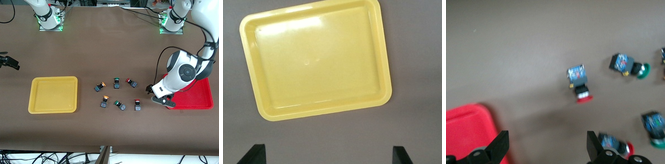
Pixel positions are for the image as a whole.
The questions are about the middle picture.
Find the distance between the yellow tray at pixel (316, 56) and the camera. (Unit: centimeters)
Approximately 53.7 cm.
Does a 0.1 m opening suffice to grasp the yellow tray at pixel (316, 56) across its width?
No.
